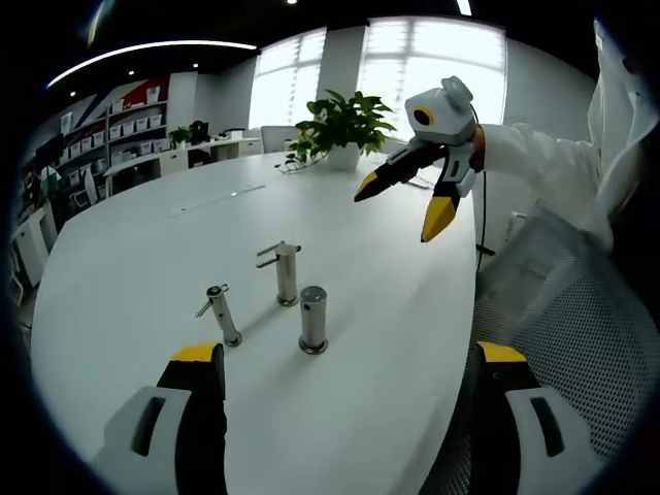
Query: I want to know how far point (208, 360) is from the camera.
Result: 0.076 metres
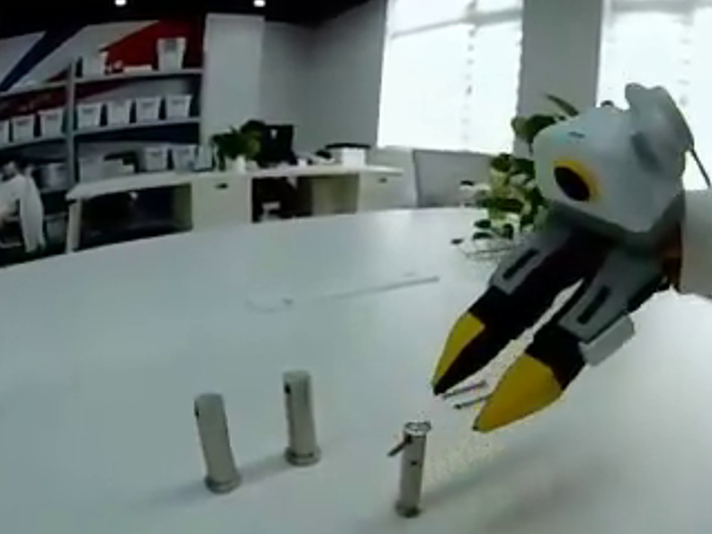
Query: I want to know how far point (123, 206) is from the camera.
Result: 3.771 metres
